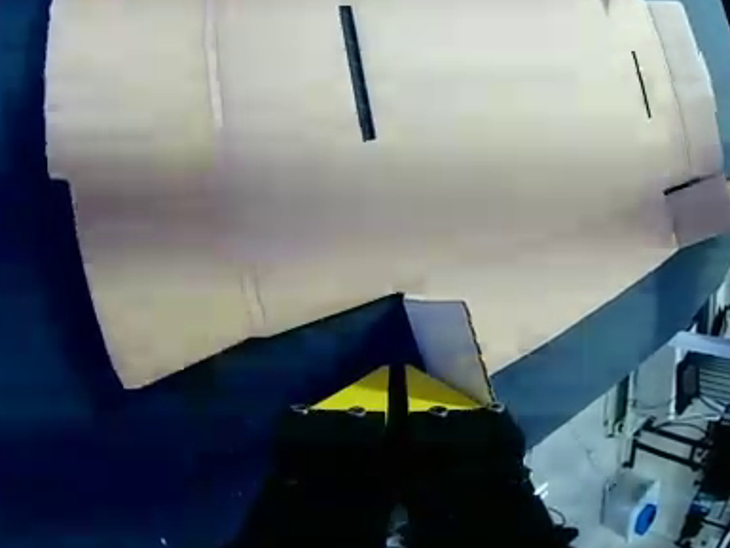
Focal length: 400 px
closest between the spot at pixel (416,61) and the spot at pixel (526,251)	the spot at pixel (416,61)
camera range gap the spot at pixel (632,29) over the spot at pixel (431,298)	4.5 cm
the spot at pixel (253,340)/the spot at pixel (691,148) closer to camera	the spot at pixel (253,340)
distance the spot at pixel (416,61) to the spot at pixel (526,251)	8.1 cm
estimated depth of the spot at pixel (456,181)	12.7 cm
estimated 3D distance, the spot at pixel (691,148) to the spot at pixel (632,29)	9.6 cm
